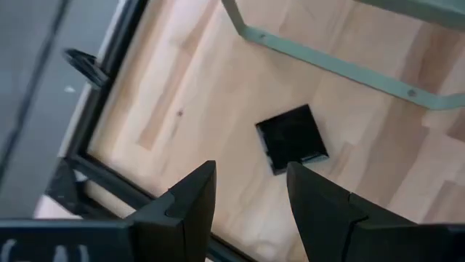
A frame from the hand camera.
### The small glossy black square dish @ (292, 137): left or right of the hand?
Right!

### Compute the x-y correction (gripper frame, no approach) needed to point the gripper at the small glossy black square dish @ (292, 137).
You'd move 5.4 cm to the right and 3.8 cm down.

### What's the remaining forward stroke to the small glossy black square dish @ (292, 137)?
Estimated 14.8 cm.

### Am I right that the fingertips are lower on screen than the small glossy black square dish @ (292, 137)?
Yes.

